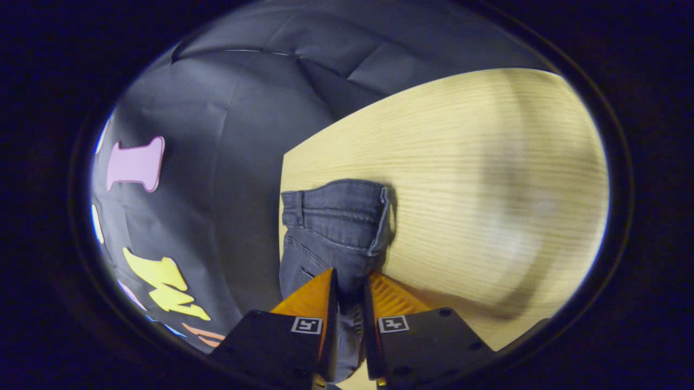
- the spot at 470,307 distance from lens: 2.2 inches
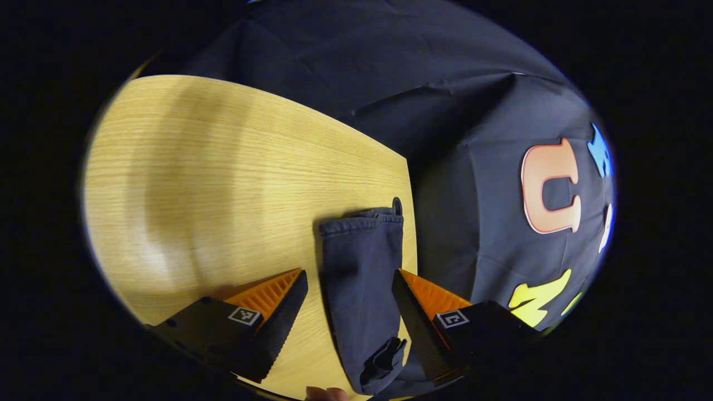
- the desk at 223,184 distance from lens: 4.0 inches
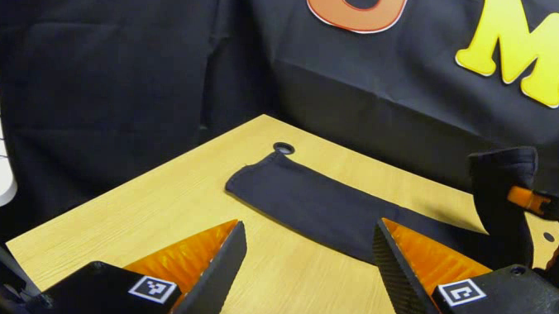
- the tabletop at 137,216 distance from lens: 13.8 inches
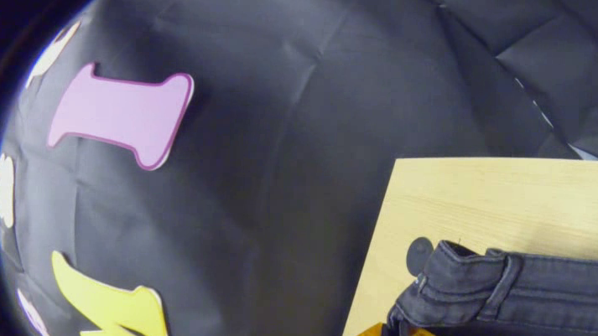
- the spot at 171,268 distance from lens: 14.4 inches
